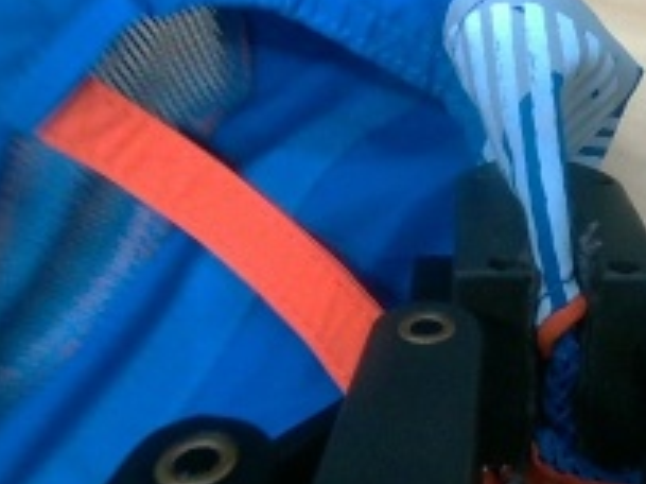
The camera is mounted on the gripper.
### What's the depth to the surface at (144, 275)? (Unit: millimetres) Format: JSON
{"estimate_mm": 132}

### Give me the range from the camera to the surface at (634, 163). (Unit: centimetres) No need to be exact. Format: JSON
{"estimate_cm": 15}

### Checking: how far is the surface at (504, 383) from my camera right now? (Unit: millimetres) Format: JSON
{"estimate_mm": 79}

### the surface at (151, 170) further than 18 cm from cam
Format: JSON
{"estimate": false}

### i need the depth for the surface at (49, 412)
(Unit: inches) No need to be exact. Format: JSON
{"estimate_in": 5}

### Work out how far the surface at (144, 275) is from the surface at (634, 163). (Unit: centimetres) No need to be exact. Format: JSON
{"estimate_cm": 11}

